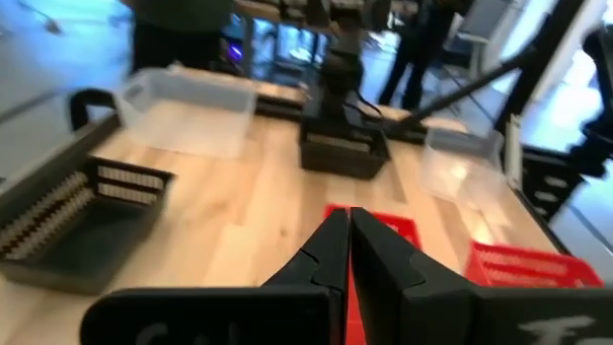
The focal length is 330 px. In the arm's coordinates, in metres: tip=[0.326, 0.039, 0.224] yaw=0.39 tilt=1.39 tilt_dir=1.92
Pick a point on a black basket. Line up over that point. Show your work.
Black basket: at (72, 219)
Where the gripper would land: below the picture
Error right in the picture: about -0.252 m
Error up in the picture: about 0.202 m
Picture right, in the arm's axes = (cos(yaw), sin(yaw)) = (cos(0.39), sin(0.39)) = (0.925, 0.380)
Picture up, in the arm's axes = (-sin(yaw), cos(yaw)) = (-0.380, 0.925)
Move = error right * picture right + error up * picture up = -0.252 * (0.925, 0.380) + 0.202 * (-0.380, 0.925) = (-0.310, 0.091) m
Goal = tip + move = (0.326, 0.039) + (-0.310, 0.091) = (0.016, 0.130) m
Length of the move = sqrt((-0.310)^2 + 0.091^2) = 0.323 m
Lined up before moving (within 0.02 m)? 0.323 >= 0.02, so no
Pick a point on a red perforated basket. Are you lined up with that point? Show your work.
Red perforated basket: at (502, 265)
Where the gripper would land: below the picture
Error right in the picture: about 0.259 m
Error up in the picture: about 0.201 m
Picture right, in the arm's axes = (cos(yaw), sin(yaw)) = (cos(0.39), sin(0.39)) = (0.925, 0.380)
Picture up, in the arm's axes = (-sin(yaw), cos(yaw)) = (-0.380, 0.925)
Move = error right * picture right + error up * picture up = 0.259 * (0.925, 0.380) + 0.201 * (-0.380, 0.925) = (0.163, 0.284) m
Goal = tip + move = (0.326, 0.039) + (0.163, 0.284) = (0.489, 0.323) m
Length of the move = sqrt(0.163^2 + 0.284^2) = 0.327 m
Lined up (within 0.02 m)? 0.327 >= 0.02, so no
